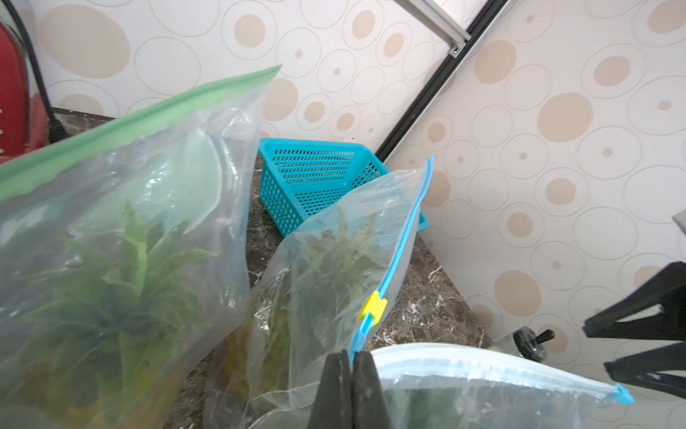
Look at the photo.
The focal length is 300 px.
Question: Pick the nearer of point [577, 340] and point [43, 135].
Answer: point [43, 135]

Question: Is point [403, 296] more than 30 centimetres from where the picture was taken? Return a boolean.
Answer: true

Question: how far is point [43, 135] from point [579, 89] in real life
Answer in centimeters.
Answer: 96.5

